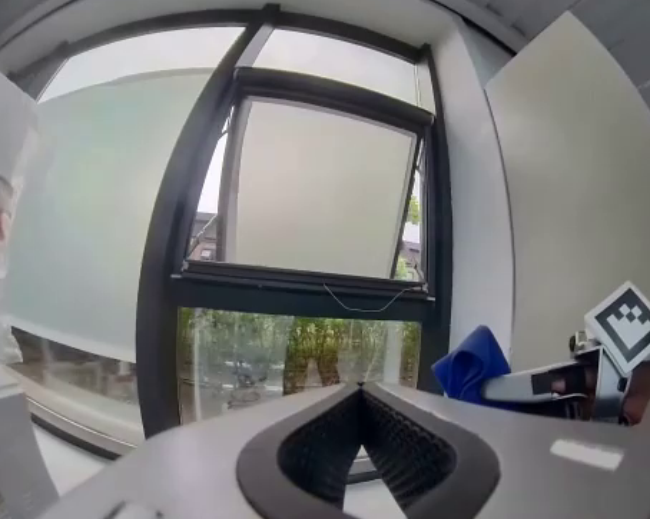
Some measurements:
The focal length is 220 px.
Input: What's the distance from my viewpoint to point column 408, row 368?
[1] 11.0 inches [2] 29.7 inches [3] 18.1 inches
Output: [2]
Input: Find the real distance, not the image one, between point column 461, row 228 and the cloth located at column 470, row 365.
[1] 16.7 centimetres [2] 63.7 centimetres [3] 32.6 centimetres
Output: [2]
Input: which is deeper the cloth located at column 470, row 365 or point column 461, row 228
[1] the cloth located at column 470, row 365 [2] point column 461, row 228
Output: [2]
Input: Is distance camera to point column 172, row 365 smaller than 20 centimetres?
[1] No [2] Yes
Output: [1]
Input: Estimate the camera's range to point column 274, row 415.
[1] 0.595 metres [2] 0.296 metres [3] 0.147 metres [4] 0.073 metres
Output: [4]
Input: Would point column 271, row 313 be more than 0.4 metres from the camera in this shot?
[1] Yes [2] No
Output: [1]
